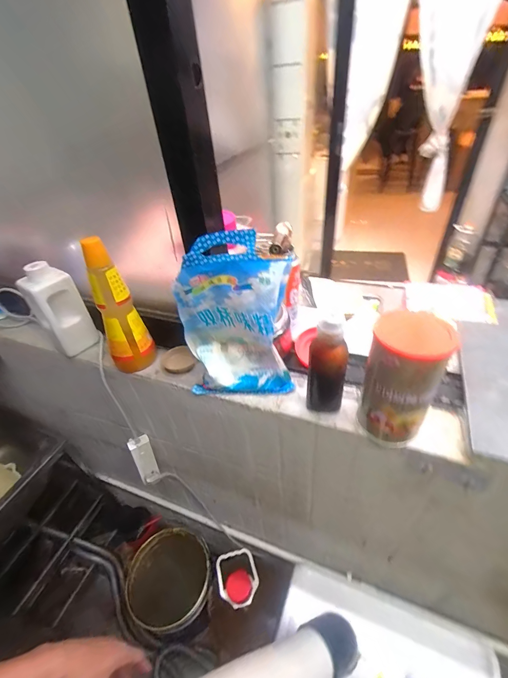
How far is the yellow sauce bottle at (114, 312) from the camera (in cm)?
62.0
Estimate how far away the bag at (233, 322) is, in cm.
52.5
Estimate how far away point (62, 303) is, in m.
0.652
